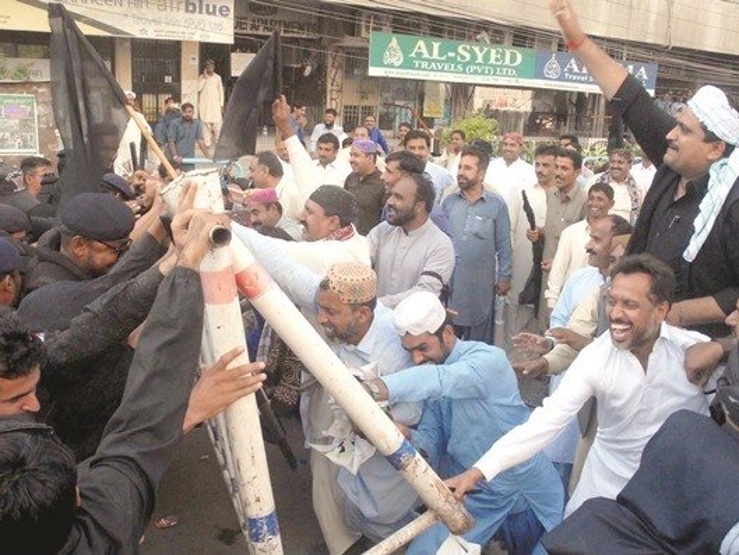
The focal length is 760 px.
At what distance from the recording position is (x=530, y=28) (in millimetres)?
24845

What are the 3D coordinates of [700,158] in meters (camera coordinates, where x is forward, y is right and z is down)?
(2.88, 1.23, -0.44)

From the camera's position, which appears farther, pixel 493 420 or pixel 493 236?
pixel 493 236

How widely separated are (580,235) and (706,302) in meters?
2.49

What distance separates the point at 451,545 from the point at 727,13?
34.9 metres

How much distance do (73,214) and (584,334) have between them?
240cm

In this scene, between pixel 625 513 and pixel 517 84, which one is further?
pixel 517 84

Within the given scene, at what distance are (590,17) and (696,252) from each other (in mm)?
25822

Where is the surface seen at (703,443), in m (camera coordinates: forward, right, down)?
(1.97, 0.85, 0.43)

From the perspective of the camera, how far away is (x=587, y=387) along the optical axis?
2702mm

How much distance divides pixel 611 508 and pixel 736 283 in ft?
3.93

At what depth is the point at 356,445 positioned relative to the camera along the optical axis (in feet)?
9.69

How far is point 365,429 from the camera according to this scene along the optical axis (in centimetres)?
202

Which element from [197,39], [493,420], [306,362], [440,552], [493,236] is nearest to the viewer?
[306,362]

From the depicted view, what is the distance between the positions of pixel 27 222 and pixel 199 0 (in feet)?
46.5

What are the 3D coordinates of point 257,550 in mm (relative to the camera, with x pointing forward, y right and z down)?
(1994, -293, 713)

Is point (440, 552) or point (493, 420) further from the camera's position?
point (493, 420)

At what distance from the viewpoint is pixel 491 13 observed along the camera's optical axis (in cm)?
2315

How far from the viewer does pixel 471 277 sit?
221 inches

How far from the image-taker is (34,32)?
53.5 ft

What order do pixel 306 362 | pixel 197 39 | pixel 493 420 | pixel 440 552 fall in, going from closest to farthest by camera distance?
pixel 306 362
pixel 440 552
pixel 493 420
pixel 197 39

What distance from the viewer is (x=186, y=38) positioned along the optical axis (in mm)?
17269

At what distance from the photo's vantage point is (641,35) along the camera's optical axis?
94.5 ft
